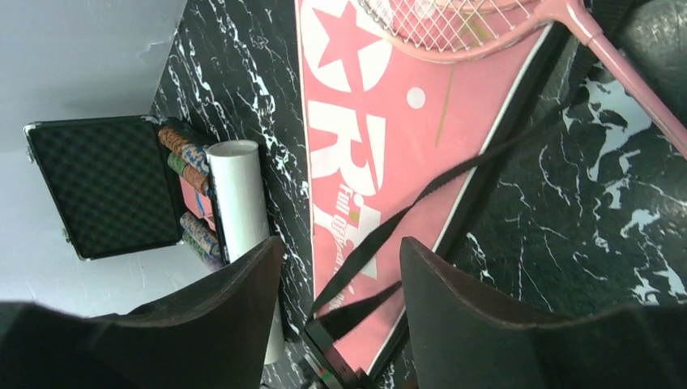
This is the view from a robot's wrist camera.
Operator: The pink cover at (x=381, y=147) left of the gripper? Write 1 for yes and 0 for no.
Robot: 0
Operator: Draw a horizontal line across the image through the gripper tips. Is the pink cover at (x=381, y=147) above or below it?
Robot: The pink cover at (x=381, y=147) appears above the gripper tips in the image.
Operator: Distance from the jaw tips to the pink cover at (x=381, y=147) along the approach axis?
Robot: Along the tool axis, the pink cover at (x=381, y=147) sits beyond the tool tip by 14.8 cm.
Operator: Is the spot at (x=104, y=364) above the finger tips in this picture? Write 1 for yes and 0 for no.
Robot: 0.
